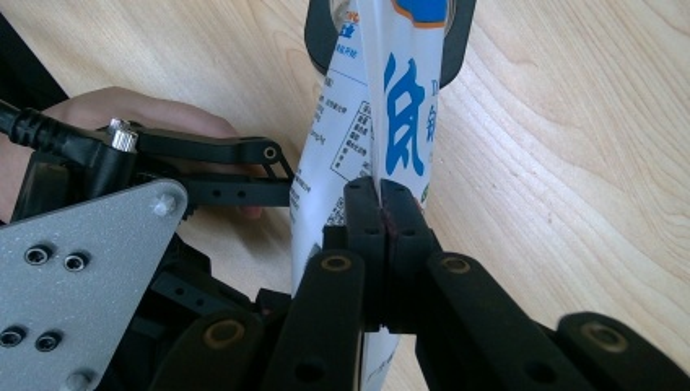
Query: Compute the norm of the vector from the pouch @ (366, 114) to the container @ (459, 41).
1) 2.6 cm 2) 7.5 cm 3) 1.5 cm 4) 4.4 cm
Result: 2)
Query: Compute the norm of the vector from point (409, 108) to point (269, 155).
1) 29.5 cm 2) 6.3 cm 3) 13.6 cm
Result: 2)
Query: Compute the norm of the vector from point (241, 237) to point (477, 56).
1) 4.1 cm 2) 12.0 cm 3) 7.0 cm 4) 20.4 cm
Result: 4)
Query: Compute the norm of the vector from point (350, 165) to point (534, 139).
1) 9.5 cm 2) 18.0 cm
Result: 2)
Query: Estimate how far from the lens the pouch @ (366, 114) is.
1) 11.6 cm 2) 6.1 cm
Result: 1)
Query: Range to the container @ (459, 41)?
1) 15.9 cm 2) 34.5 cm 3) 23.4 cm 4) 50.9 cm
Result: 1)
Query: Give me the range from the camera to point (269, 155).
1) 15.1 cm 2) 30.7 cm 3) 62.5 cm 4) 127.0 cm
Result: 1)
